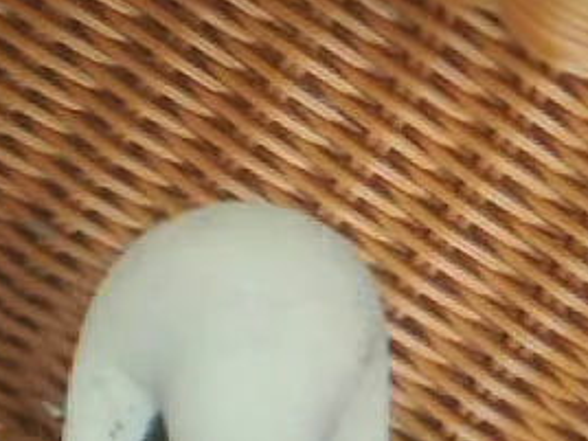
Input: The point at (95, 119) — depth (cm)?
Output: about 21.9 cm
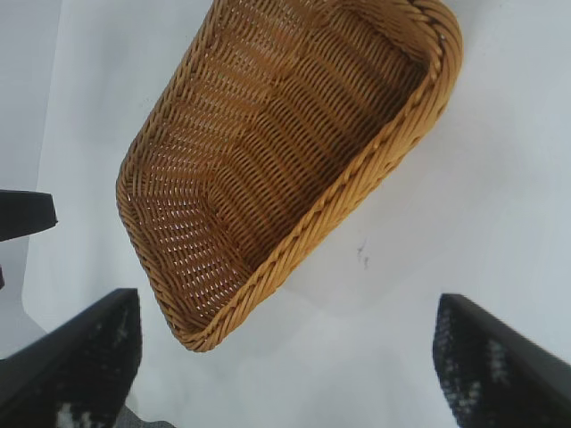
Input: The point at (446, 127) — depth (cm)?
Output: about 30.9 cm
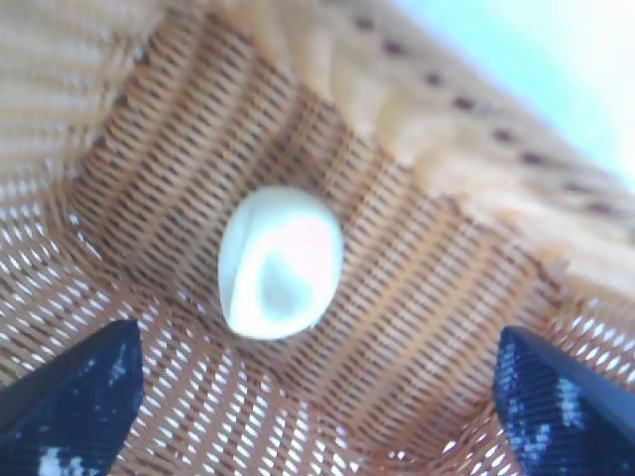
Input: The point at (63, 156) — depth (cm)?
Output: about 23.1 cm
